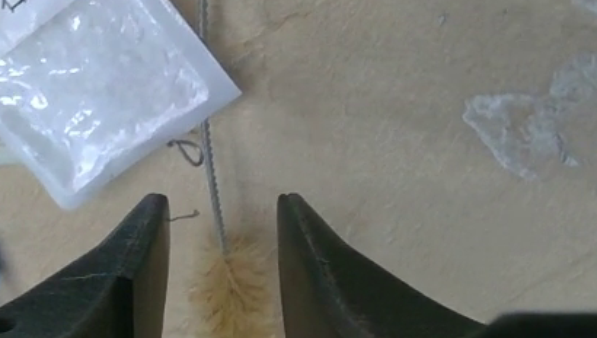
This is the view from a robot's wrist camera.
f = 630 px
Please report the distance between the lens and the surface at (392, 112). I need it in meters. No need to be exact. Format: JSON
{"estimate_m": 0.17}
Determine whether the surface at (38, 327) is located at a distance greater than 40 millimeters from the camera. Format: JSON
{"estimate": true}
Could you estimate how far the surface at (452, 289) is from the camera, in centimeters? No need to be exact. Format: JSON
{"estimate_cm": 21}
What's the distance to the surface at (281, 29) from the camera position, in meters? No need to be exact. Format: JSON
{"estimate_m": 0.16}
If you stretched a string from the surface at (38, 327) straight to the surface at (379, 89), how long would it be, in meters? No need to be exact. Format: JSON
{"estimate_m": 0.12}
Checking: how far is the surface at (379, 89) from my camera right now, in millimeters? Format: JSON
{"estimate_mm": 170}
